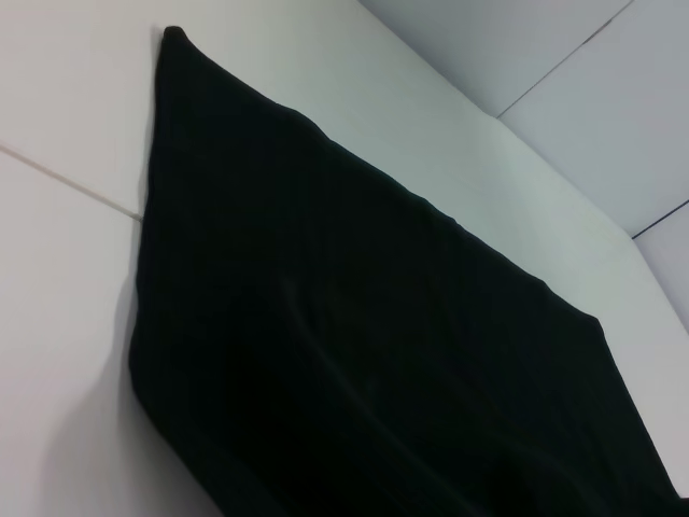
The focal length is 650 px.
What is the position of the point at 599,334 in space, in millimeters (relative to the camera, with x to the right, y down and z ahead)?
(266, 73, 671)

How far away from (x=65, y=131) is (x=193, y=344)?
0.12 metres

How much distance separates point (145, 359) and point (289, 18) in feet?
1.42

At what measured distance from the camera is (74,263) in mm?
265

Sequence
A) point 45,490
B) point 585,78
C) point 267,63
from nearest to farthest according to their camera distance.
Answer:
point 45,490, point 267,63, point 585,78

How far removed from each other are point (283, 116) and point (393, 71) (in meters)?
0.31

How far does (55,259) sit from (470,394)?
267 mm

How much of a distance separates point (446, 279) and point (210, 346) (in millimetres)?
256

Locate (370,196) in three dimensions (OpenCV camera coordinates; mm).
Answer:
(25, -50, 492)

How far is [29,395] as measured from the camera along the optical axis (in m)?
0.22

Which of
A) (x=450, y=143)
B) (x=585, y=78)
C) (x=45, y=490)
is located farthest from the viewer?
(x=585, y=78)

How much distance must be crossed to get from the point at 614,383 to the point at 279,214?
15.82 inches

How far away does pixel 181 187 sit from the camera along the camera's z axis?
337 millimetres

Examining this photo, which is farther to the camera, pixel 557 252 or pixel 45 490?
pixel 557 252

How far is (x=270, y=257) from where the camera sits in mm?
349

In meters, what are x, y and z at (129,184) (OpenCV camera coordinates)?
(-0.099, -0.037, 0.315)

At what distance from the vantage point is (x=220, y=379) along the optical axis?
0.900 ft

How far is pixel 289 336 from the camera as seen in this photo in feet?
1.02

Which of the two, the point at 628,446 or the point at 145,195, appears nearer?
the point at 145,195

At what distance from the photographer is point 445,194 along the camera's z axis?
0.62 m

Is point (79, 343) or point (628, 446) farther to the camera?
point (628, 446)

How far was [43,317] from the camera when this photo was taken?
0.789 ft

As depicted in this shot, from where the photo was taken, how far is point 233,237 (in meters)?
0.34
